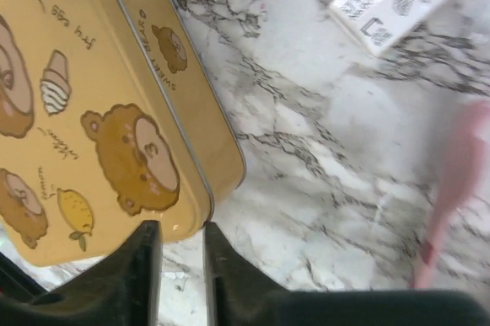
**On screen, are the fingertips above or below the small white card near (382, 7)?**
Below.

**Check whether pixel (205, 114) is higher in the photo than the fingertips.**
Yes.

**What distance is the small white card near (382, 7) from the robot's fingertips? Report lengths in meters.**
Roughly 0.121 meters.

